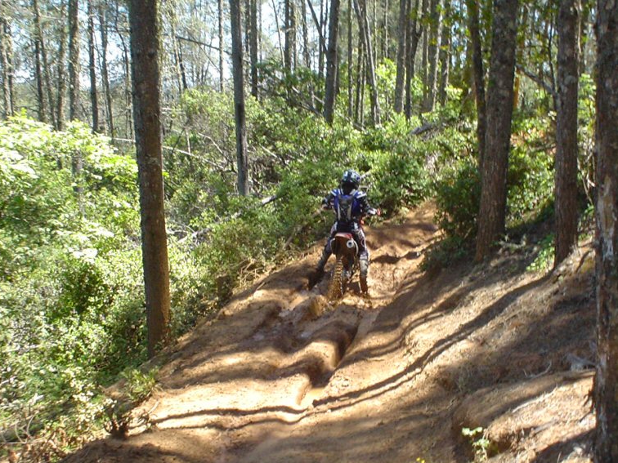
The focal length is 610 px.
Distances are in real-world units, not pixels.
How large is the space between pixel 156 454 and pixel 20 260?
681 centimetres

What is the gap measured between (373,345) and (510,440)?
15.9ft

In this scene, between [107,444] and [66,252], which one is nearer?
[107,444]

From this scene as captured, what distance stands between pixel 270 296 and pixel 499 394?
6268 millimetres

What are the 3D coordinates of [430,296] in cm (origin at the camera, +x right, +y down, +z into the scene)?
(225, 121, 1128)

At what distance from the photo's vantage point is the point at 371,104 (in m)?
26.3

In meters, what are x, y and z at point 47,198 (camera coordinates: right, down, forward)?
(-4.96, -0.61, 11.87)

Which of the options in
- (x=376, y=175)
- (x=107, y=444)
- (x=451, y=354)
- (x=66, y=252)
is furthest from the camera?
(x=376, y=175)

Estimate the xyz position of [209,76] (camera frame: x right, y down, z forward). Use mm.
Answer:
(-7975, -12479, 50484)

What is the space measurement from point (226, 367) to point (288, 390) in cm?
113

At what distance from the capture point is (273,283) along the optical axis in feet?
40.8

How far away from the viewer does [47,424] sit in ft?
24.5

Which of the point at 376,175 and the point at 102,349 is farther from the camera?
the point at 376,175

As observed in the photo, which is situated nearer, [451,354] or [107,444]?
[107,444]

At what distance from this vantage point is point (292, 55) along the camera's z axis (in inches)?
1559

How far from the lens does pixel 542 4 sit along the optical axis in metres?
12.8

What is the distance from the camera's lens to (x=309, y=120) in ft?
65.3

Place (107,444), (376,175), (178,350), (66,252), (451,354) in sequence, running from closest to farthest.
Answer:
1. (107,444)
2. (451,354)
3. (178,350)
4. (66,252)
5. (376,175)

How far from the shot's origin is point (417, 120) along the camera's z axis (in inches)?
842

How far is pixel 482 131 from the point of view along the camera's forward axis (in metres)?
12.5

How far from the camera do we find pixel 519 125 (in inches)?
543

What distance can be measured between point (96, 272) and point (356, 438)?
25.0 feet

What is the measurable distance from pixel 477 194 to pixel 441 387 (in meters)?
5.37
